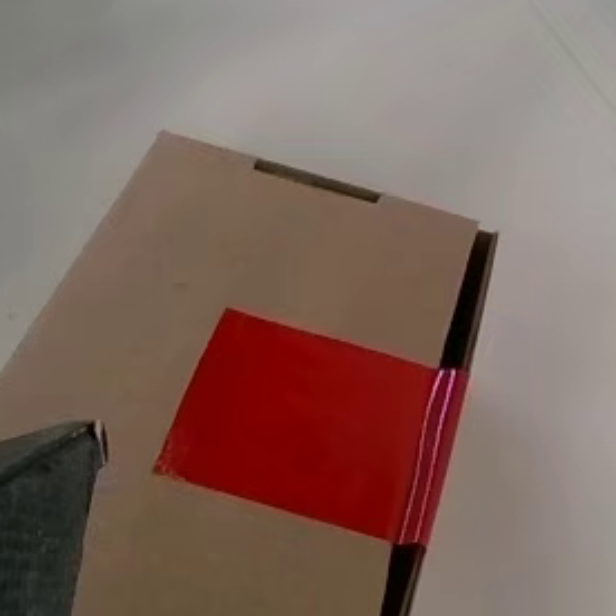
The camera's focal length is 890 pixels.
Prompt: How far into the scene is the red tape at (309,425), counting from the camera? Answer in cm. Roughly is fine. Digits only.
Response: 18

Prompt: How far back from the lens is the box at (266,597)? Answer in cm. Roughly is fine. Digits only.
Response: 16

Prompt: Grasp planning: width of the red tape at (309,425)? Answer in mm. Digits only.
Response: 53

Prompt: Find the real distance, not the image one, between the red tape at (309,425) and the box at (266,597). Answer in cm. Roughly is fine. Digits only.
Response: 4

